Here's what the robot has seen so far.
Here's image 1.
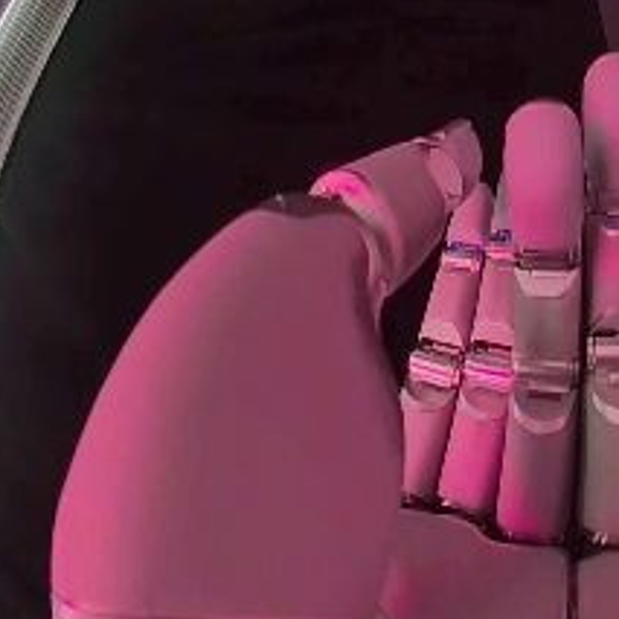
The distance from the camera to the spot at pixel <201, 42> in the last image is 1026 mm.
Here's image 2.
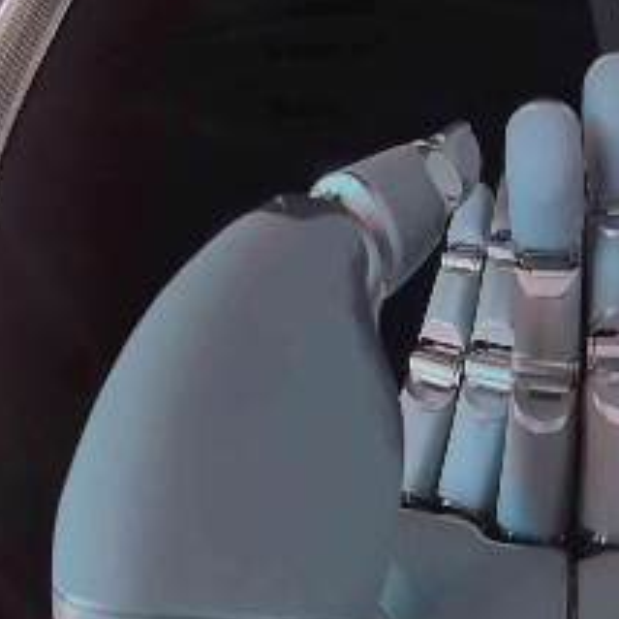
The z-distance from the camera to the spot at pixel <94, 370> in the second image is 896 mm.
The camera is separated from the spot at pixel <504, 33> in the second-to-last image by 742 mm.
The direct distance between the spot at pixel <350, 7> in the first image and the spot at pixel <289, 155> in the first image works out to 378 mm.
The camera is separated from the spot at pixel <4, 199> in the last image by 1193 mm.
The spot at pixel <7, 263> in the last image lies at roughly 1109 mm from the camera.
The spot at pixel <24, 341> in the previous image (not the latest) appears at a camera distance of 1016 mm.
